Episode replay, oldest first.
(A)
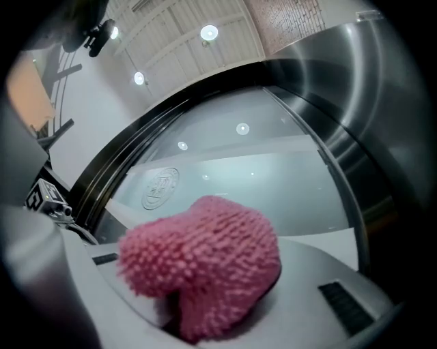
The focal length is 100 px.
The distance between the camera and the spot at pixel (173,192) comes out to 20.0 cm.
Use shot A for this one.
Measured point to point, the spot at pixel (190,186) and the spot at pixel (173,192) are 4.3 cm apart.
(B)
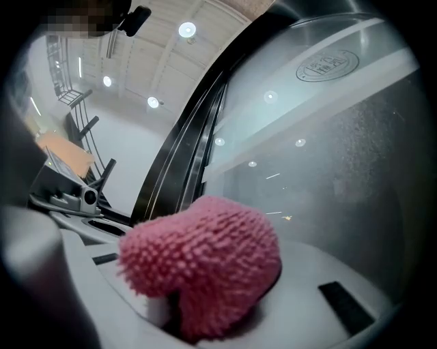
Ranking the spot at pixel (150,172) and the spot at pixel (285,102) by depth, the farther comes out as the spot at pixel (150,172).
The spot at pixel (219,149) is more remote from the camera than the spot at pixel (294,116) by 15.5 cm.
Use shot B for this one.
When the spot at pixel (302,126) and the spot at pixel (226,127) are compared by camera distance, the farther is the spot at pixel (226,127).
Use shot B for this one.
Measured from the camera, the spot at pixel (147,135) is 410.3 cm away.
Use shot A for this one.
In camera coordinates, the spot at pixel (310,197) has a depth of 9.5 cm.
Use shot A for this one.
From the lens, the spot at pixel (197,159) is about 23.7 cm away.
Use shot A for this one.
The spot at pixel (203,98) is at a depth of 100.3 cm.
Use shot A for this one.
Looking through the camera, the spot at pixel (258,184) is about 13.4 cm away.
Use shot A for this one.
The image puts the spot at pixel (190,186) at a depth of 19.0 cm.
